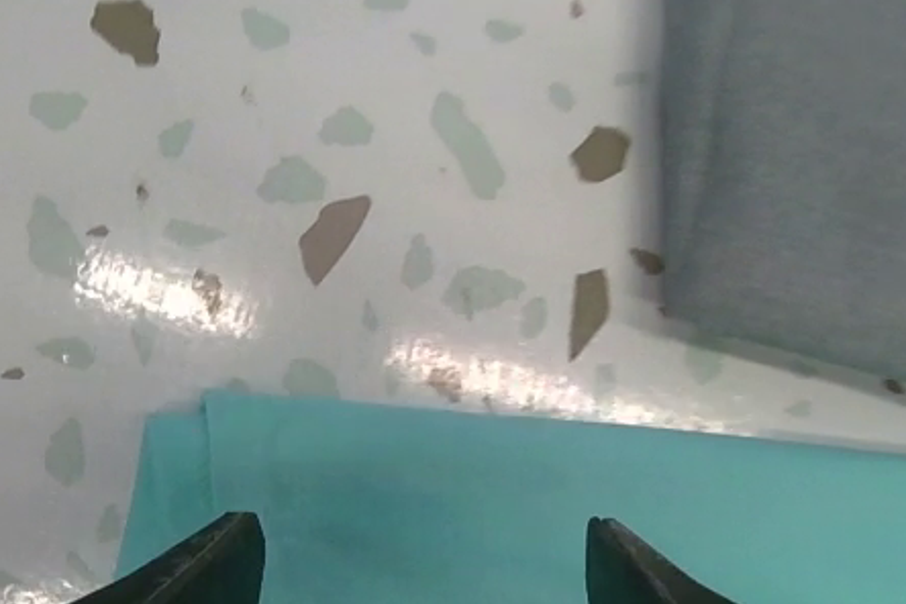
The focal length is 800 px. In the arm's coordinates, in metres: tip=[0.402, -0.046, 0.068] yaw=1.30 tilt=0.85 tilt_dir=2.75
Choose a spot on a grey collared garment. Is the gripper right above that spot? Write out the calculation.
Grey collared garment: at (886, 70)
Going straight down, the gripper lands at: (397, 492)
Offset right in the picture ≈ 0.129 m
Offset up in the picture ≈ 0.115 m
Picture right, in the arm's axes = (cos(yaw), sin(yaw)) = (cos(1.30), sin(1.30)) = (0.267, 0.964)
Picture up, in the arm's axes = (-sin(yaw), cos(yaw)) = (-0.964, 0.267)
Move = offset right * picture right + offset up * picture up = 0.129 * (0.267, 0.964) + 0.115 * (-0.964, 0.267) = (-0.076, 0.155) m
New position = tip + move = (0.402, -0.046) + (-0.076, 0.155) = (0.326, 0.109) m
Distance to move = sqrt((-0.076)^2 + 0.155^2) = 0.173 m
Lined up (within 0.02 m)? 0.173 >= 0.02, so no
